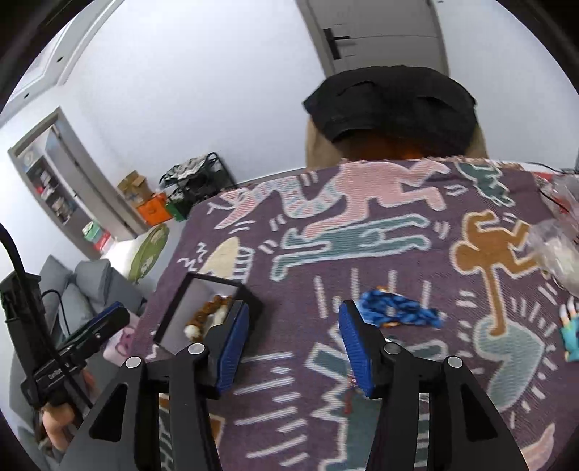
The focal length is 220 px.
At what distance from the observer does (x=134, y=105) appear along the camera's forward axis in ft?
4.21

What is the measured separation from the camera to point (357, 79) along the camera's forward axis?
0.44 metres

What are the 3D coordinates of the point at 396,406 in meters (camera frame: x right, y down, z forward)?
(0.031, 0.047, 0.050)

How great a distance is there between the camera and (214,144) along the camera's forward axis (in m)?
1.64

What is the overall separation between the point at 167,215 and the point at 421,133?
2.48m

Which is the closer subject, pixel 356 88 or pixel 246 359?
pixel 246 359

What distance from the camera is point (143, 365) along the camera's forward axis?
64 millimetres

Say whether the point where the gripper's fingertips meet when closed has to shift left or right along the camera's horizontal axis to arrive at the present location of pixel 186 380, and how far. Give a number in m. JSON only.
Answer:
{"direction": "left", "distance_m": 0.037}

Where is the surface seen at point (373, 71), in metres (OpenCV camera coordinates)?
(0.221, -0.484, 0.434)

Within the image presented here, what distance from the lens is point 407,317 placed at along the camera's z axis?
0.638 feet

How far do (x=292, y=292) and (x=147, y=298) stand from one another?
1784 millimetres

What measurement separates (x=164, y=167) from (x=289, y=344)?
2.25 meters

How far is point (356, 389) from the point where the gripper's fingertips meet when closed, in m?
0.13

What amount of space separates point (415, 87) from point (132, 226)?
9.861 ft

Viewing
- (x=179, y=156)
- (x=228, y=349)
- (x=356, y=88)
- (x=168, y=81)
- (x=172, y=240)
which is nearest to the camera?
(x=228, y=349)

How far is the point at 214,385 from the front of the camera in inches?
2.52

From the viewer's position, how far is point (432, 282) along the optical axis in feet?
0.74

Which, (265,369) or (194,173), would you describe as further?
(194,173)

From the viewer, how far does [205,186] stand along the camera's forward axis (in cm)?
173.6

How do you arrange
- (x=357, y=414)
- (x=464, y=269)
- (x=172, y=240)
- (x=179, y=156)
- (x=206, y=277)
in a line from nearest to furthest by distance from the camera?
1. (x=357, y=414)
2. (x=464, y=269)
3. (x=206, y=277)
4. (x=179, y=156)
5. (x=172, y=240)

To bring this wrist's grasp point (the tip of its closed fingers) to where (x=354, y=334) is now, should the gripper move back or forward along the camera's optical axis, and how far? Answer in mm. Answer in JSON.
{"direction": "back", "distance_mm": 37}

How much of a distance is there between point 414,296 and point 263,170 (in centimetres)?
179.3

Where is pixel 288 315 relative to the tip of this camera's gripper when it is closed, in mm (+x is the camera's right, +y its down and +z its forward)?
(-7, 45, 138)

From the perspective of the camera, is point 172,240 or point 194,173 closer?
point 194,173

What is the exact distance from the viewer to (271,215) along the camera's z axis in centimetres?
40.5

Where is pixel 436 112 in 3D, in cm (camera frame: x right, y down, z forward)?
(35.1, -33.4, 38.4)

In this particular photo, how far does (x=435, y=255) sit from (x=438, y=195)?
124 mm
